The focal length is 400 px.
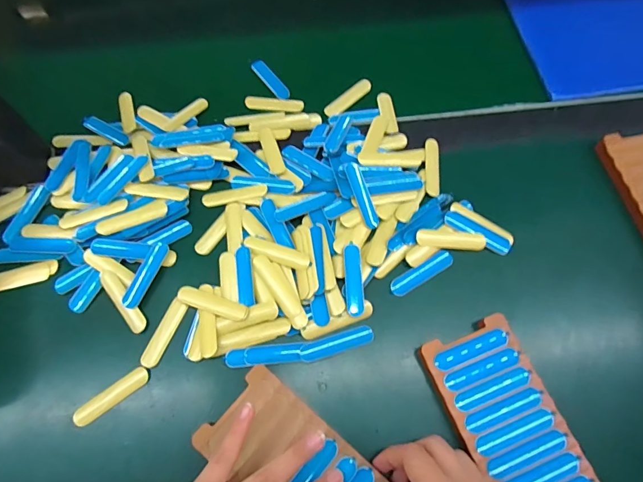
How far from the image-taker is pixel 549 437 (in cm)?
29.1

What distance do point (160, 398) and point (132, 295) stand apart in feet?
0.292

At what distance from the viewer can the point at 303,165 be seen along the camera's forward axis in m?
0.393

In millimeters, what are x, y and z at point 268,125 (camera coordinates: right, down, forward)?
(-55, -120, 417)

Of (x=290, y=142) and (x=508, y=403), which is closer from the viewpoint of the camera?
(x=508, y=403)

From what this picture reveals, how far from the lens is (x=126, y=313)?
13.23 inches

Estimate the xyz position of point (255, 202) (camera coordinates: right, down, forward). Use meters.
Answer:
(-0.062, -0.037, 0.378)

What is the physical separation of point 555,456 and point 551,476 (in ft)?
0.045

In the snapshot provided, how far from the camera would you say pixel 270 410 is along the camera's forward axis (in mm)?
301

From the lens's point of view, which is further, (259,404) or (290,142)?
(290,142)

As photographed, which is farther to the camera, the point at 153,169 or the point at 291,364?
the point at 153,169

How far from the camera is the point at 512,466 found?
283 mm

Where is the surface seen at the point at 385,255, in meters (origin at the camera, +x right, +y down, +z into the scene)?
(0.056, 0.013, 0.355)

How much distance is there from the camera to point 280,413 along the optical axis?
0.987ft

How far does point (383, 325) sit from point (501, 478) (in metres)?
0.134

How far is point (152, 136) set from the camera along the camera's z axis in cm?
40.6

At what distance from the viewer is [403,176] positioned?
38.0 centimetres

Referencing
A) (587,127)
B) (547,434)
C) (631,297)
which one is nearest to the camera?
(547,434)

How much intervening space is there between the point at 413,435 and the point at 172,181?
0.309 metres

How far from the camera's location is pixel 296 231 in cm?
35.9

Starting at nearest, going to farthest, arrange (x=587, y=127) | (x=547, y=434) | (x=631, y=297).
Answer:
(x=547, y=434)
(x=631, y=297)
(x=587, y=127)

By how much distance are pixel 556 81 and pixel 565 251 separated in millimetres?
199

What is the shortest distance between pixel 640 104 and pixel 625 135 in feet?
0.188
